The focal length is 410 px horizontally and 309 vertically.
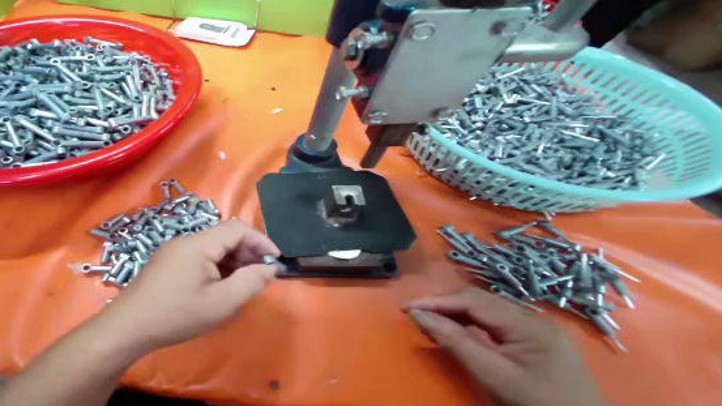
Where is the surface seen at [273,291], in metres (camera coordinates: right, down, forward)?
(-0.078, 0.106, 0.378)

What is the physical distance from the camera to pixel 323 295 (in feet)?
1.272

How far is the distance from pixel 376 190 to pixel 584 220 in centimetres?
22.6

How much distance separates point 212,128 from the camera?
18.11 inches

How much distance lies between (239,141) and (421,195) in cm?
21.6

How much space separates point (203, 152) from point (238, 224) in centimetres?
21.6

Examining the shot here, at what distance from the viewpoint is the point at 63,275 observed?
0.319m

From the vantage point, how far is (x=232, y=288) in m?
0.245

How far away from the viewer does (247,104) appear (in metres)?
0.501

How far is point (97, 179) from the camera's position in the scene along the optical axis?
38.2cm

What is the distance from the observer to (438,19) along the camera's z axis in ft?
0.595

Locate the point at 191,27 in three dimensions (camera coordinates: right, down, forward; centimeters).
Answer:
(-25.3, -36.5, 55.6)

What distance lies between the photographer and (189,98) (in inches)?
14.30

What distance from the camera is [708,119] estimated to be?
1.686 ft

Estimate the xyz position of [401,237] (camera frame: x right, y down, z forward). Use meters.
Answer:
(0.030, 0.040, 0.412)

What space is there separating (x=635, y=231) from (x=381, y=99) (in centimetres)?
40.2
